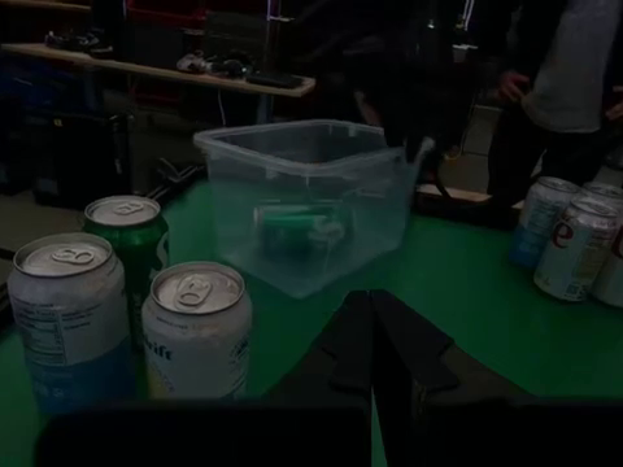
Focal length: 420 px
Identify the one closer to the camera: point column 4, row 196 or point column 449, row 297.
It's point column 449, row 297.
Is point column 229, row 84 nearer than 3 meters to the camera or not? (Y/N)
Y
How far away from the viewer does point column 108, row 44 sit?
Maybe 2.82 meters.
